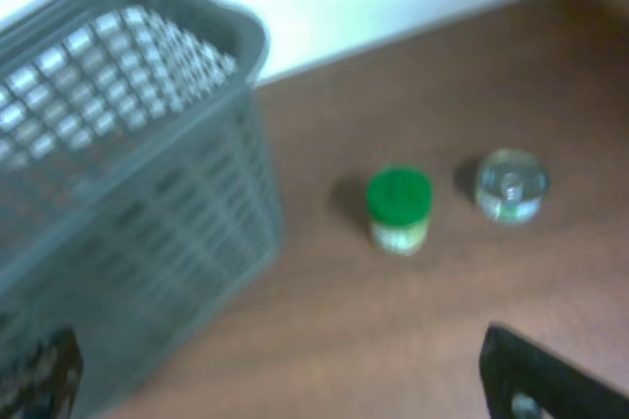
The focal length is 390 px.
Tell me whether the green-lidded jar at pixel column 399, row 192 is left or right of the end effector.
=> Right
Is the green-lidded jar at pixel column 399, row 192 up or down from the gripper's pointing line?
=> Down
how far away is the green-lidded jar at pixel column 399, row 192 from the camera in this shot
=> 40.0 cm
